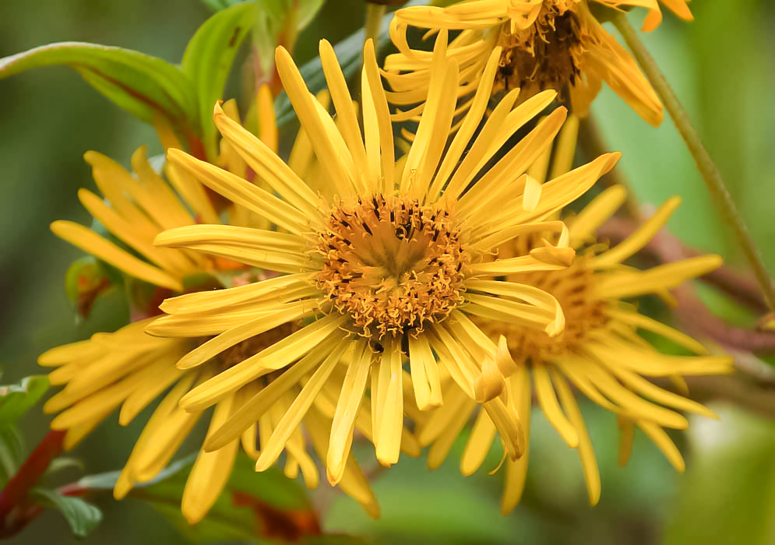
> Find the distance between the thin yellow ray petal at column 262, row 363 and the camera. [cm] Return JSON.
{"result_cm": 11.9}
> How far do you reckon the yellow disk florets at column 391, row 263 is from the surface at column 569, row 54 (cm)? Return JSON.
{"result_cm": 3.0}
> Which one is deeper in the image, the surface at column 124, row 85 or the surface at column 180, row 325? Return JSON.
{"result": "surface at column 124, row 85"}
